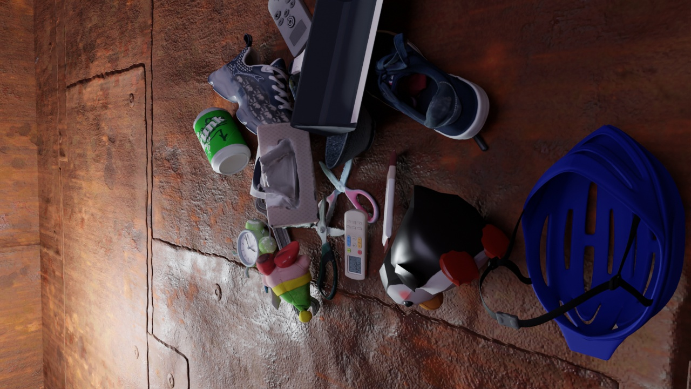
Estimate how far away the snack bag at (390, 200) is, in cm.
75.3
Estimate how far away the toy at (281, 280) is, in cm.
91.6
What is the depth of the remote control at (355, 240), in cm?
84.2
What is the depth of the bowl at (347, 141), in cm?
81.0
